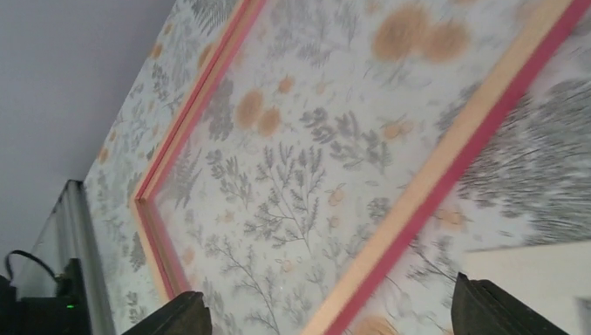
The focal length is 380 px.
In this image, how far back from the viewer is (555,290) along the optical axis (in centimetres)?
16.4

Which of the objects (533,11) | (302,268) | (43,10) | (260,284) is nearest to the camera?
(533,11)

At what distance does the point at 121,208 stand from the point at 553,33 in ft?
1.792

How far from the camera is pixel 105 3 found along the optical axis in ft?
2.079

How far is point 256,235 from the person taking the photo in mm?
327

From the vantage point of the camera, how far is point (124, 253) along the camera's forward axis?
506 millimetres

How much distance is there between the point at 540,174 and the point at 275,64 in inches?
10.51

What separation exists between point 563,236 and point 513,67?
3.52 inches

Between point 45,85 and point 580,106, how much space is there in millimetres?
744

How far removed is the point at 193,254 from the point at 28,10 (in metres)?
0.485

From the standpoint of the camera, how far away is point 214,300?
34.2 centimetres

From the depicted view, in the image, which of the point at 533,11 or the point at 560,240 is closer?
the point at 560,240

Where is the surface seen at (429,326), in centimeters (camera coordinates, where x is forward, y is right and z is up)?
(20.1, 7.5, -8.9)

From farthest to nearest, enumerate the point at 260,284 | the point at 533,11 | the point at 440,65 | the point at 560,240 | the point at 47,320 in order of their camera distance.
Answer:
the point at 47,320, the point at 260,284, the point at 440,65, the point at 533,11, the point at 560,240

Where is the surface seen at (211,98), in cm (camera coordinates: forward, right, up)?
(45.2, -9.8, 8.1)

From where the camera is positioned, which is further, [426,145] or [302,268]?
[302,268]

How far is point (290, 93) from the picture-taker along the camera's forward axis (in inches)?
13.71

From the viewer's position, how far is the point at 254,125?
14.74 inches

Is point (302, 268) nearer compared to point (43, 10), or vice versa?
point (302, 268)

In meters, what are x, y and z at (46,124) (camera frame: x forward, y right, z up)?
(0.688, -0.436, 0.075)

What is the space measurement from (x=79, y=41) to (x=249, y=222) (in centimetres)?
50.9

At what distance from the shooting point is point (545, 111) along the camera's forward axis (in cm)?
19.0

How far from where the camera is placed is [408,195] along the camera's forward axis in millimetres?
213
